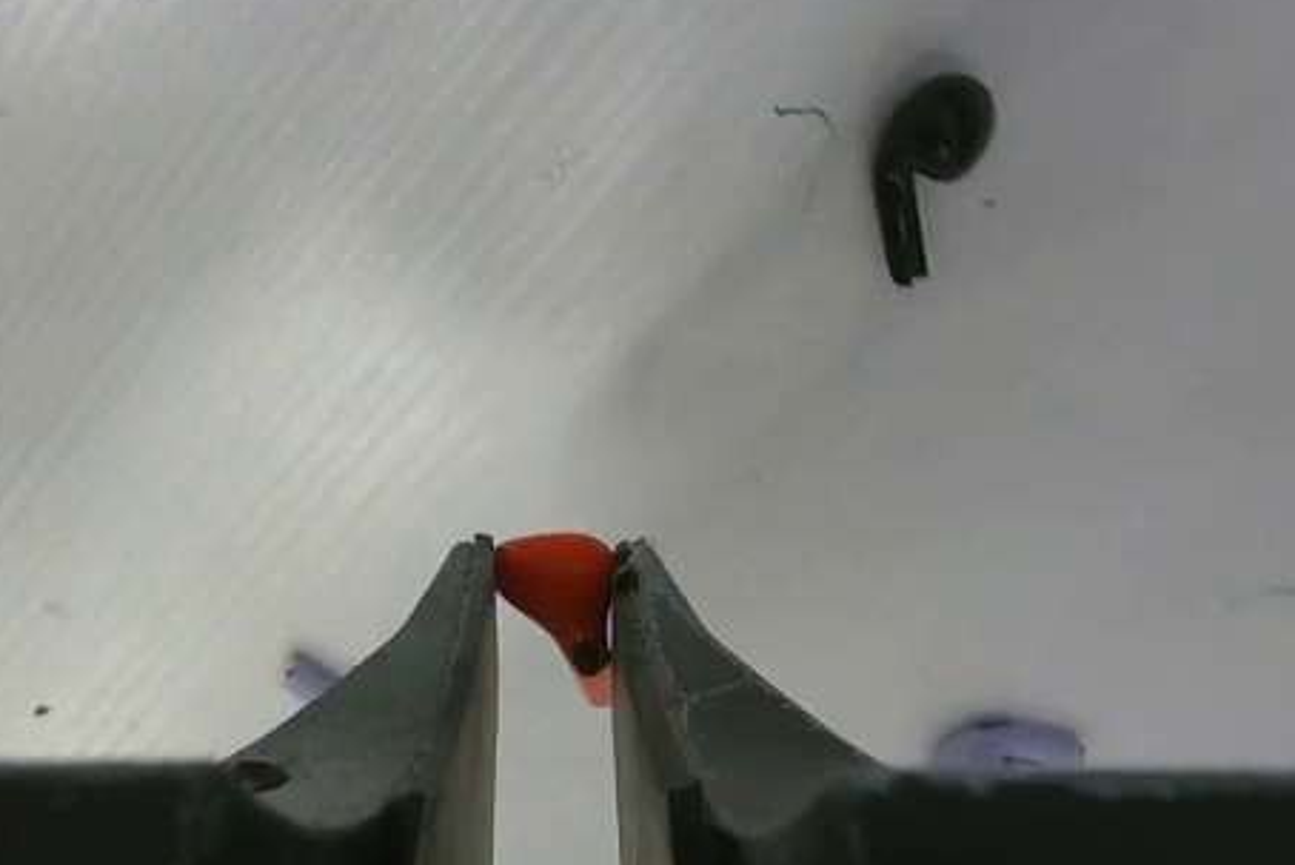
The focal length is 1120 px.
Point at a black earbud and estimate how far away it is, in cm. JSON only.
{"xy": [922, 152], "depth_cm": 16.2}
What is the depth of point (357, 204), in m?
0.170
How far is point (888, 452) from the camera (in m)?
0.194
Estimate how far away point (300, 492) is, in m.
0.194
